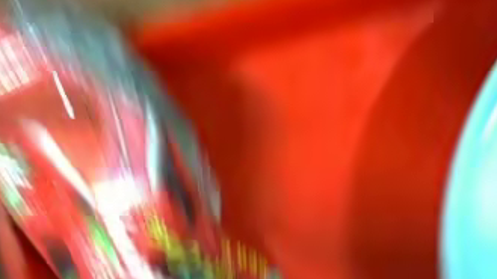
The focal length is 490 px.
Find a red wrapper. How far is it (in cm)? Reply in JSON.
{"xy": [30, 82], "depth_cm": 11.1}
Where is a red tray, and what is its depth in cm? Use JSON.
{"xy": [322, 73], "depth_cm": 14.5}
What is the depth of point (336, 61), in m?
0.145
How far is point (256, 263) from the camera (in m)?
0.148
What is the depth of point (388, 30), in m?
0.145
